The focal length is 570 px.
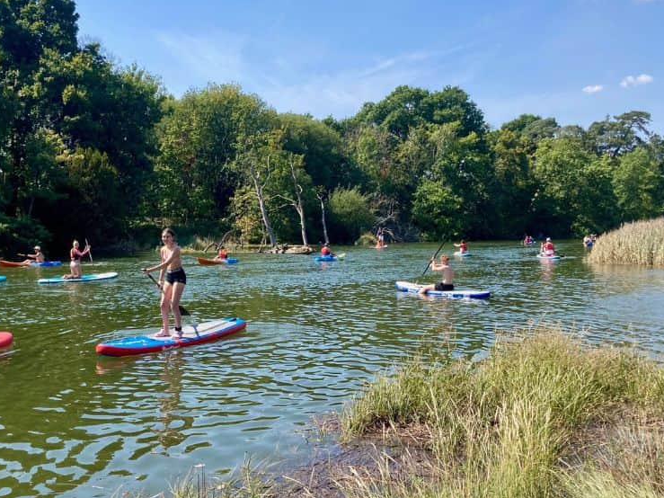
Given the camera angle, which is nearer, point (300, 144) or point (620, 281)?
point (620, 281)

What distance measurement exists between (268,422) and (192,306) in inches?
413

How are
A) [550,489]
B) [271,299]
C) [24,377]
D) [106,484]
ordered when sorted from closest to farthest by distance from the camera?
[550,489] → [106,484] → [24,377] → [271,299]

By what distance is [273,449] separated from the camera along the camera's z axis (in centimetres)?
616

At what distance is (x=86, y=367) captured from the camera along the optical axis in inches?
385

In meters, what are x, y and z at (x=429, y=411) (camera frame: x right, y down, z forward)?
(1.09, 1.81, 6.35)

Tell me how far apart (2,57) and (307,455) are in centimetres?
4335

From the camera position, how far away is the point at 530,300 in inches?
676

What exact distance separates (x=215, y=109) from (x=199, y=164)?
570 centimetres

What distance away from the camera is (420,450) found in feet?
19.4

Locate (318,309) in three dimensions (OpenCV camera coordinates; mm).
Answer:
(-371, 1683, 15867)

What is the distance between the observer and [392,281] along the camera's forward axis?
22.6 m

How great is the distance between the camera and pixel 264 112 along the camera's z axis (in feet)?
183

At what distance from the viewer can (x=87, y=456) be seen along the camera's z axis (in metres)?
6.04

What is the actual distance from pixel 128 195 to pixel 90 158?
4.83 m

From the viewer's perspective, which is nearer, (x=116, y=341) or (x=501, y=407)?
(x=501, y=407)

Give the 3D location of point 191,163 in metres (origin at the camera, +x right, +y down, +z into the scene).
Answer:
(-13.47, -8.26, 55.01)

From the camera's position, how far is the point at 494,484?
3797 millimetres

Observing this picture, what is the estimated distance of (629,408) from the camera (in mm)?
6537

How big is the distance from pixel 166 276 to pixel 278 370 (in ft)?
10.8

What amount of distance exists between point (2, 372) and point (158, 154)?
42854 millimetres

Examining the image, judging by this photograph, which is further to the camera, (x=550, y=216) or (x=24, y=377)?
(x=550, y=216)

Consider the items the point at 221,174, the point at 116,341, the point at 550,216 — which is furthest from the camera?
the point at 550,216
